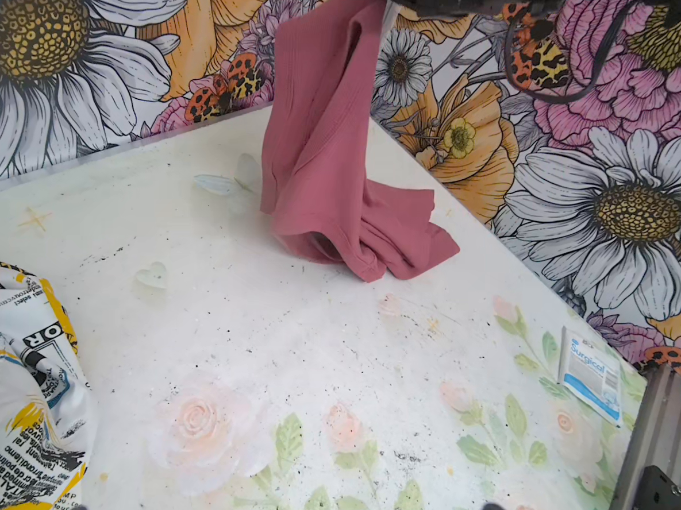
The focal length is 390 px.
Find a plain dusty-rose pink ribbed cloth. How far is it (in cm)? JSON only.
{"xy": [356, 238], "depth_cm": 44.0}
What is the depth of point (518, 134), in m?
0.64
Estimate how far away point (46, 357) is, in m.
0.30
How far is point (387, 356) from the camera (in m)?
0.47
